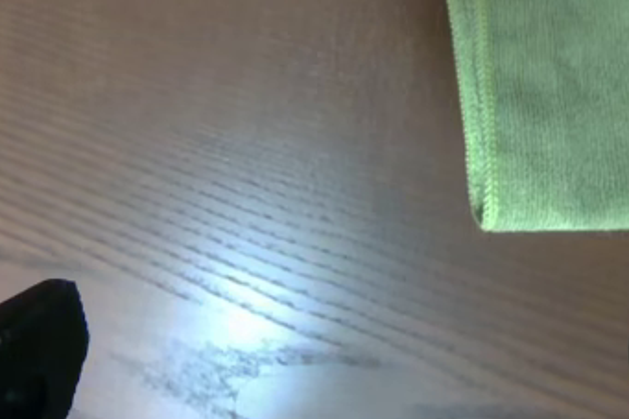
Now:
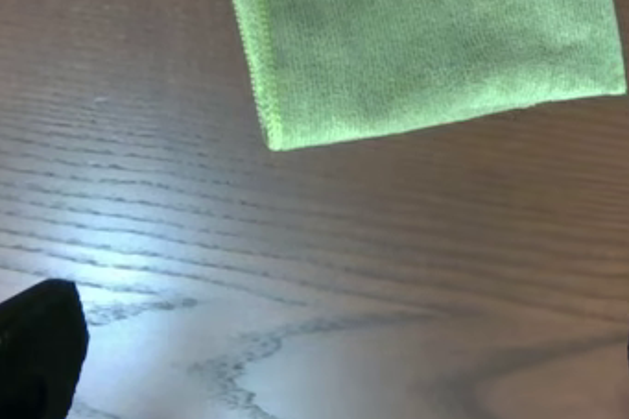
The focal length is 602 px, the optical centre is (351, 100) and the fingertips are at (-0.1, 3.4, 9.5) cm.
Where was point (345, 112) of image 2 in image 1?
[562, 203]
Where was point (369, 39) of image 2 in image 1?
[592, 134]
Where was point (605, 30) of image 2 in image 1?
out of view
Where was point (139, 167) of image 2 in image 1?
[346, 223]
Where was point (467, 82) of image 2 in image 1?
out of view
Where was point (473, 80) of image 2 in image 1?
out of view
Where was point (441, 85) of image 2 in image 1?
out of view
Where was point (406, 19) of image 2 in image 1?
out of view
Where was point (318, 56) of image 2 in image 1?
[540, 145]
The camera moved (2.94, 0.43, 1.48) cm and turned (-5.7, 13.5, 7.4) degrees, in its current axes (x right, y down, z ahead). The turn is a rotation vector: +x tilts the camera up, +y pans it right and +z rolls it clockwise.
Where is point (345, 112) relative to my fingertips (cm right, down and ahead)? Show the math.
Match in image 1: (562, 203)
Lens distortion: small
Without the rotation = (562, 203) rotated by (5.7, -13.5, -7.4) degrees = (418, 121)
Disparity in x = 418 - 345 = 73 px
Pixels from centre = 418 - 351 = 67 px
Depth = (focal length * move right - pixels from centre * move ahead) / disparity = (602 * 2.94 - 67 * 1.48) / 73 = (1769.88 - 99.16) / 73 = 1670.72 / 73 = 22.9 cm
Right of the camera = (x - centre x) * depth / focal length = (345 - 351) * 22.9 / 602 = -0.2 cm
Down from the camera = (y - centre y) * depth / focal length = (112 - 100) * 22.9 / 602 = 0.5 cm
Offset = (right, down, depth) - fingertips = (-0.2, 0.5, 22.9) - (-0.1, 3.4, 9.5) = (-0.1, -2.9, 13.4) cm
Would the fingertips close on that exact spot? no
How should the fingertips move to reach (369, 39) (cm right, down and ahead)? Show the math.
Match in image 1: (592, 134)
Lens distortion: small
Without the rotation = (592, 134) rotated by (5.7, -13.5, -7.4) degrees = (438, 53)
Disparity in x = 438 - 369 = 69 px
Pixels from centre = 438 - 351 = 87 px
Depth = (focal length * move right - pixels from centre * move ahead) / disparity = (602 * 2.94 - 87 * 1.48) / 69 = (1769.88 - 128.76) / 69 = 1641.12 / 69 = 23.8 cm
Right of the camera = (x - centre x) * depth / focal length = (369 - 351) * 23.8 / 602 = 0.7 cm
Down from the camera = (y - centre y) * depth / focal length = (39 - 100) * 23.8 / 602 = -2.4 cm
Offset = (right, down, depth) - fingertips = (0.7, -2.4, 23.8) - (-0.1, 3.4, 9.5) = (0.8, -5.8, 14.3) cm
Would the fingertips close on that exact spot? no
